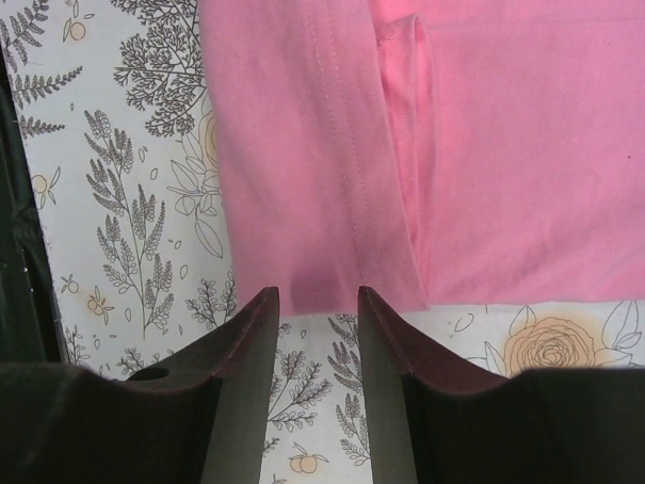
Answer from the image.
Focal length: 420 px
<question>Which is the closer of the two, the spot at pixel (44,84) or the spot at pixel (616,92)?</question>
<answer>The spot at pixel (616,92) is closest.</answer>
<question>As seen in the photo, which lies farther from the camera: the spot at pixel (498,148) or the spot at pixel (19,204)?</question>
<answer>My answer is the spot at pixel (19,204).</answer>
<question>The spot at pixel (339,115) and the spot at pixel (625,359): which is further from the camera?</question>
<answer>Probably the spot at pixel (625,359).</answer>
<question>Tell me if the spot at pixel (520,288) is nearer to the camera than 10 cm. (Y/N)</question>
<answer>N.</answer>
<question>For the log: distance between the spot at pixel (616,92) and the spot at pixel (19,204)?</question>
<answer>Roughly 27.2 cm.</answer>
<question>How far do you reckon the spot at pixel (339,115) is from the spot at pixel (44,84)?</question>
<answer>approx 14.2 cm</answer>
